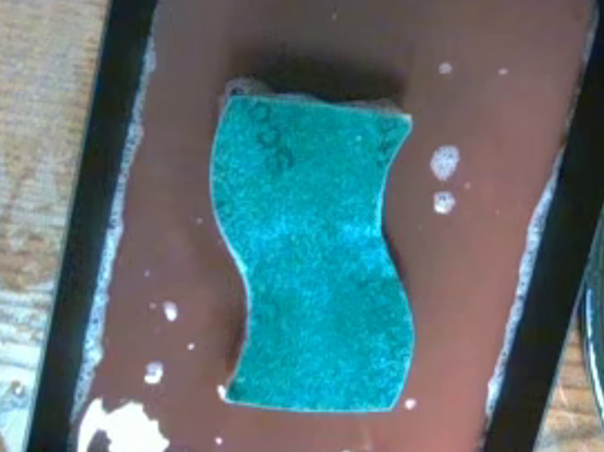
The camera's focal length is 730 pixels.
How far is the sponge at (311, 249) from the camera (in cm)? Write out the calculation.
Real size ≈ 11.6 cm
Endpoints: (308, 97), (315, 411)
Apparent size = √((315 - 308)² + (411 - 97)²) = 314 px
Depth = focal length · real size / apparent size = 730 · 11.6 / 314 = 27.0 cm
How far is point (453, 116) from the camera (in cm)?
29.5
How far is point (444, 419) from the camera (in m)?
0.318
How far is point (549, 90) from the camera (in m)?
0.300
